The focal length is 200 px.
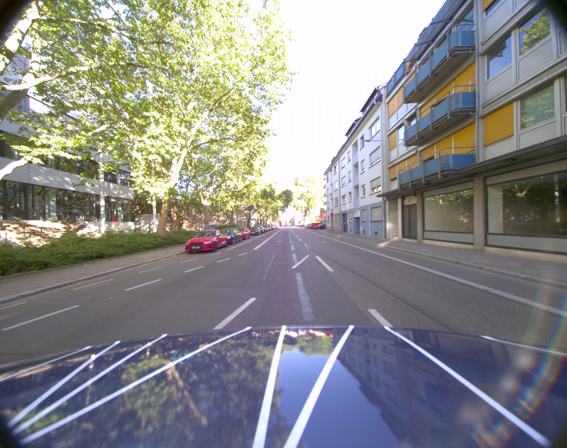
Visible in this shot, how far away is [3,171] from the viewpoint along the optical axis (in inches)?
261

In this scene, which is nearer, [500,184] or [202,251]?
[500,184]

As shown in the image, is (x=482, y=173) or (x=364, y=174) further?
(x=364, y=174)

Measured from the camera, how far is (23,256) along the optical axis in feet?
22.5

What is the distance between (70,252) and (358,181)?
24799 millimetres

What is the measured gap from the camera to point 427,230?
12774mm

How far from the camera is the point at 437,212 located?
12753 mm

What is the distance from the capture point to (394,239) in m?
16.5

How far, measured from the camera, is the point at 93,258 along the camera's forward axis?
29.4ft

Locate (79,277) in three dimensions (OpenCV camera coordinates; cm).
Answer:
(-717, 180, 696)

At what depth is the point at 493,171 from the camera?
8.19 metres

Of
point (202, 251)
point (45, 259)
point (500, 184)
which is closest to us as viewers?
point (45, 259)

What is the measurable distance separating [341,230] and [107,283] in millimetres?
29963

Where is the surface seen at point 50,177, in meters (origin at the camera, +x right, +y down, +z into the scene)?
(-21.31, -4.38, 18.09)

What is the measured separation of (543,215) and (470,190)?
27.3ft

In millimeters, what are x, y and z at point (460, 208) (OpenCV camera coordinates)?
(11233, -1159, 12726)

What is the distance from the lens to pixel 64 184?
759 inches

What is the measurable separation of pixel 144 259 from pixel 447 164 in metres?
15.7

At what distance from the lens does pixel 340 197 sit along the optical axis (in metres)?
32.3

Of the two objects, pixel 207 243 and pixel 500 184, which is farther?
pixel 207 243

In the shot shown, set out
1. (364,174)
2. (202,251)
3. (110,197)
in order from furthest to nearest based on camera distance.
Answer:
1. (110,197)
2. (364,174)
3. (202,251)

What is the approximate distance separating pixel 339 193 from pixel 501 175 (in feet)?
82.6

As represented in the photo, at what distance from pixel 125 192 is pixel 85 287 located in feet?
85.1
